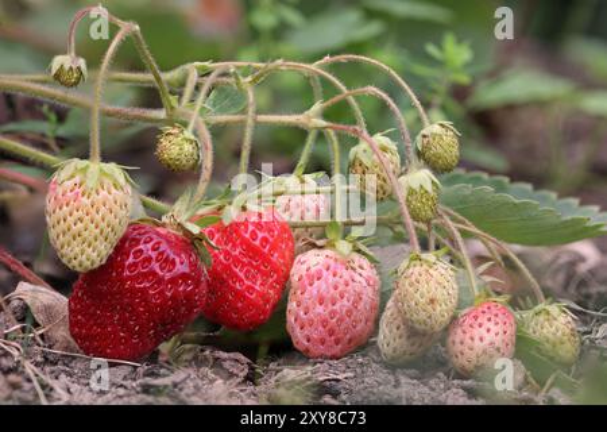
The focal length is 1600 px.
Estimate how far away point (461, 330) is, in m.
0.423
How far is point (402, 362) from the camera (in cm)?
43.0
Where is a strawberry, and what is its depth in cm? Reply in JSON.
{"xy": [138, 294], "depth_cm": 41.5}
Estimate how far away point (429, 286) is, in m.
0.409
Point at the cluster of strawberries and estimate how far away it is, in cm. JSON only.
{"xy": [265, 265], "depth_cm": 43.1}
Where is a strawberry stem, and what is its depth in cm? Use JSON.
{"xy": [100, 91], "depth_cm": 41.7}
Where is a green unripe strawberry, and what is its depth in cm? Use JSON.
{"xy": [87, 212], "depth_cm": 40.6}
